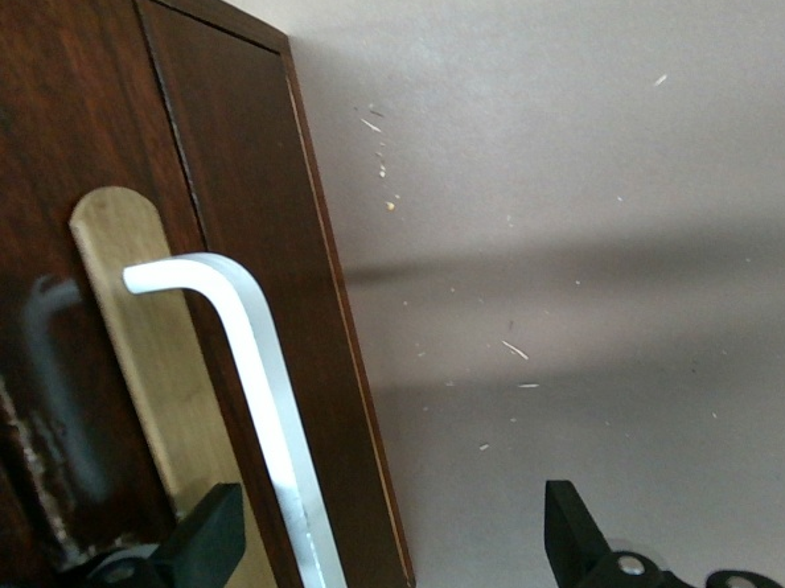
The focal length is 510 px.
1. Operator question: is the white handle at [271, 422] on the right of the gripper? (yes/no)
No.
